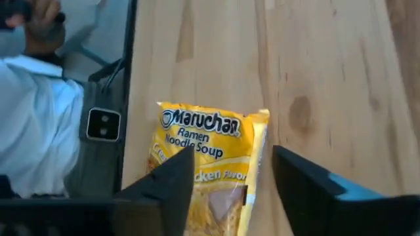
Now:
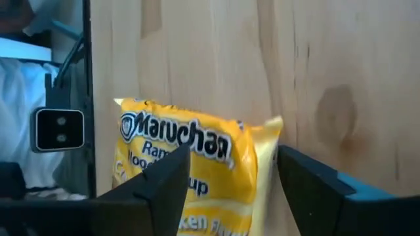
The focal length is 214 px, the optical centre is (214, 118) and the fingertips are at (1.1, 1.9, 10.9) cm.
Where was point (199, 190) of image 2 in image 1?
[216, 155]
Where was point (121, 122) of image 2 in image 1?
[162, 116]
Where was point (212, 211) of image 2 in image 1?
[225, 166]
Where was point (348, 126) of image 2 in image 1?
[306, 119]
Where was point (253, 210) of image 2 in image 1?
[250, 161]
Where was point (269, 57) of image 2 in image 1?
[263, 79]
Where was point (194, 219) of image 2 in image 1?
[212, 174]
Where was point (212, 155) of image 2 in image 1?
[227, 132]
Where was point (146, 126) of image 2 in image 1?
[181, 118]
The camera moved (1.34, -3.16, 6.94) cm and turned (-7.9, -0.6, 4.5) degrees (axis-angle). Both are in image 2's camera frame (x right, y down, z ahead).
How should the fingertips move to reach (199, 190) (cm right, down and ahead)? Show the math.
In image 1: (216, 155)
Lens distortion: small
Corrected for the turn = (216, 155) rotated by (7.9, 0.6, -4.5) degrees = (220, 125)
Disparity in y = 125 - 190 = -65 px
Pixels from centre = 125 - 118 = 7 px
Depth = (focal length * move down - pixels from centre * move ahead) / disparity = (214 * (-3.16) - 7 * 6.94) / (-65) = (-676.24 - 48.58) / (-65) = -724.82 / (-65) = 11.2 cm
Right of the camera = (x - centre x) * depth / focal length = (199 - 214) * 11.2 / 214 = -0.8 cm
Down from the camera = (y - centre y) * depth / focal length = (190 - 118) * 11.2 / 214 = 3.8 cm
Offset = (right, down, depth) - fingertips = (-0.8, 3.8, 11.2) - (1.1, 1.9, 10.9) = (-1.9, 1.9, 0.3) cm
Between the fingers? no
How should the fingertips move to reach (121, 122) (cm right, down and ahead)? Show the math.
In image 1: (162, 116)
Lens distortion: small
Corrected for the turn = (162, 116) rotated by (7.9, 0.6, -4.5) degrees = (163, 90)
Disparity in x = 163 - 121 = 42 px
Pixels from centre = 163 - 214 = -51 px
Depth = (focal length * move right - pixels from centre * move ahead) / disparity = (214 * 1.34 - (-51) * 6.94) / 42 = (286.76 - (-353.94)) / 42 = 640.7 / 42 = 15.3 cm
Right of the camera = (x - centre x) * depth / focal length = (121 - 214) * 15.3 / 214 = -6.6 cm
Down from the camera = (y - centre y) * depth / focal length = (122 - 118) * 15.3 / 214 = 0.3 cm
Offset = (right, down, depth) - fingertips = (-6.6, 0.3, 15.3) - (1.1, 1.9, 10.9) = (-7.7, -1.6, 4.4) cm
Between the fingers? no
